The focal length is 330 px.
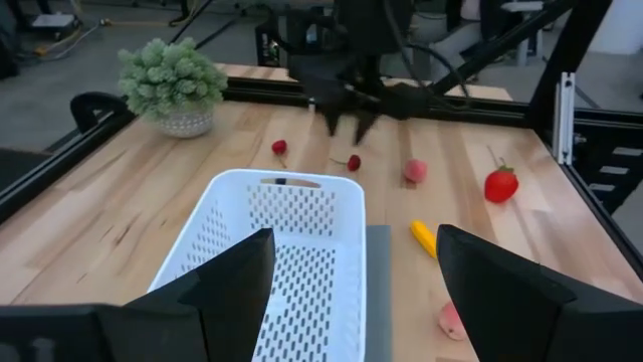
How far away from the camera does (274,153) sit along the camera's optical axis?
508 millimetres

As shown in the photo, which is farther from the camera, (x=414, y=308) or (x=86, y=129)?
(x=86, y=129)

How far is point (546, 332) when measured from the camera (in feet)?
0.199

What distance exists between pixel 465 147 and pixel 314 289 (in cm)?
36.8

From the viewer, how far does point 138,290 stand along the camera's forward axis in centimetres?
31.9

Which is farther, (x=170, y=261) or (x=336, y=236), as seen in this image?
(x=336, y=236)

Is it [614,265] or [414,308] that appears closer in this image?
[414,308]

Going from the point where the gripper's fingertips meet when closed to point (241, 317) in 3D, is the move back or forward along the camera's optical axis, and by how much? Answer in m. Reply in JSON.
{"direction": "back", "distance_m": 0.033}

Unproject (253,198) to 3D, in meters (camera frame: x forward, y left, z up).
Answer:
(0.347, 0.076, -0.015)

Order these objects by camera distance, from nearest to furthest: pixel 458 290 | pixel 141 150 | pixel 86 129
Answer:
pixel 458 290 → pixel 141 150 → pixel 86 129

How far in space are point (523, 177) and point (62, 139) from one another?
258.6 cm

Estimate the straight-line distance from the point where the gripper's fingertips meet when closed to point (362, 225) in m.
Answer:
0.171

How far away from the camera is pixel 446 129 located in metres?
0.589

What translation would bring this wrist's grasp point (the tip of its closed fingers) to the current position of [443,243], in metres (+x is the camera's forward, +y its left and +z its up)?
(-0.007, -0.027, 0.000)

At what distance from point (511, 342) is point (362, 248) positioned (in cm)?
18.7

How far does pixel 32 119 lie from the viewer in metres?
2.291

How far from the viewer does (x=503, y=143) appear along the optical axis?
558 millimetres

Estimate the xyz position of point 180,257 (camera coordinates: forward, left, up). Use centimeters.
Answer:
(25.8, 11.5, -5.9)

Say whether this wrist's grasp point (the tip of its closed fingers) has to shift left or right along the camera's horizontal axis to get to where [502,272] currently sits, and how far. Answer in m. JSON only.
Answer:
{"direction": "right", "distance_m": 0.030}

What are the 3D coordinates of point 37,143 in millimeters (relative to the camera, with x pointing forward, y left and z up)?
(2062, 1840, 262)

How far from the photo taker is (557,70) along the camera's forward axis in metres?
0.533

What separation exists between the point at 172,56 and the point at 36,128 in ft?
8.134

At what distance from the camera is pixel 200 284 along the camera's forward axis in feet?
0.220

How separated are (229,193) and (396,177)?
9.65 inches

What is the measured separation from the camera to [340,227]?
35.4 cm

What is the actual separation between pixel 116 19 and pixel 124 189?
5.144 metres

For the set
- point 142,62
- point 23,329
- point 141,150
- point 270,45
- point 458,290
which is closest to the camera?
point 23,329
